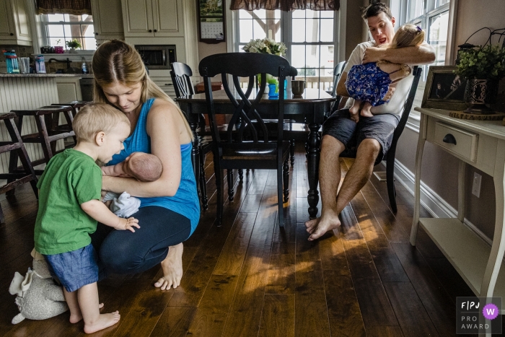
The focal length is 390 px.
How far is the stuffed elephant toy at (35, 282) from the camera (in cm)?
148.9
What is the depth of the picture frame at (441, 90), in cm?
181.2
